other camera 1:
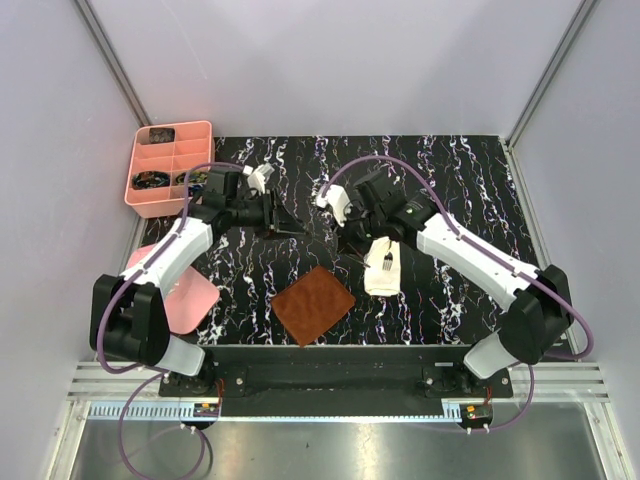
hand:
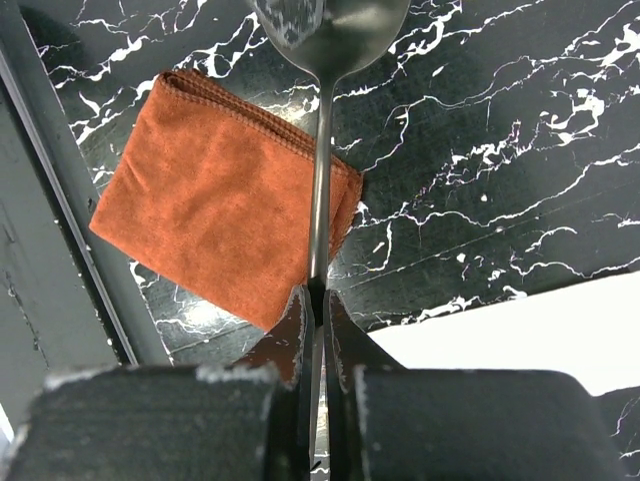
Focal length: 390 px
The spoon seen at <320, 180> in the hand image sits 14 centimetres from the camera.
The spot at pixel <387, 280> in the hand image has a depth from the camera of 31 centimetres.
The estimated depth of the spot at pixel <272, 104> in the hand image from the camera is 31 centimetres.
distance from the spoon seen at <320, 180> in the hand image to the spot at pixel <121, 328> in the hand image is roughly 28 centimetres
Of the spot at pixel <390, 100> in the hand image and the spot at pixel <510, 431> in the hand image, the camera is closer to the spot at pixel <510, 431> in the hand image.
